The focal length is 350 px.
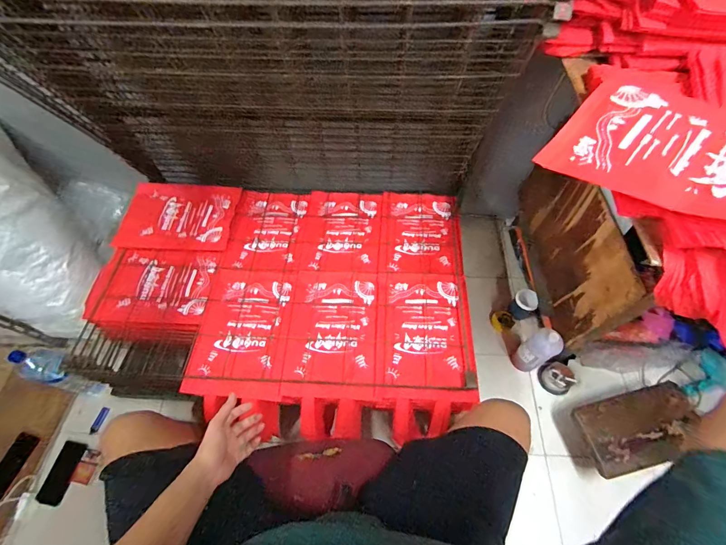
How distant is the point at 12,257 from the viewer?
1166 millimetres

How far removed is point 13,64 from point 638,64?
1267mm

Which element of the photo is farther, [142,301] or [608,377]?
[608,377]

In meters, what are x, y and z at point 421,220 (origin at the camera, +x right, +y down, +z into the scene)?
(0.193, -0.171, 1.146)

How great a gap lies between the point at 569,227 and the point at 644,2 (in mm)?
557

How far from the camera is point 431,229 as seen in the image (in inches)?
44.21

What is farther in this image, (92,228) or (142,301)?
(92,228)

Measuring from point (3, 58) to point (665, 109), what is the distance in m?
1.21

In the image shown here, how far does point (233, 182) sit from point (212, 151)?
136 millimetres

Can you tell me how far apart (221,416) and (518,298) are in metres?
1.07

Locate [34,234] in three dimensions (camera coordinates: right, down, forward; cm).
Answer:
(-112.2, -12.9, 118.6)

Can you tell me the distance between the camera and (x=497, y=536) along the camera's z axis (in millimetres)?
539

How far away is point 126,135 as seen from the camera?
1018 millimetres

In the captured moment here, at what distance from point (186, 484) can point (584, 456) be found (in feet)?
3.42

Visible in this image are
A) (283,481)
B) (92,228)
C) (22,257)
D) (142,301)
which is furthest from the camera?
(92,228)

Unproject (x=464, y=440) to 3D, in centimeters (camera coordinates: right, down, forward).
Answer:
(18.5, 30.4, 63.2)

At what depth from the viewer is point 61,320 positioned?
1.28 m

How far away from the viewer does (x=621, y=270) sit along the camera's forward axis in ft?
2.69

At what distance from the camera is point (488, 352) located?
4.118ft

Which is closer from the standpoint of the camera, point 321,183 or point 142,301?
point 142,301

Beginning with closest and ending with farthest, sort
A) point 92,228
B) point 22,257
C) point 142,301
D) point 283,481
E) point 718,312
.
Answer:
point 718,312 → point 283,481 → point 142,301 → point 22,257 → point 92,228

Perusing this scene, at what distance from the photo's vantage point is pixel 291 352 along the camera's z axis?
934 millimetres

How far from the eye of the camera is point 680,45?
0.65 meters
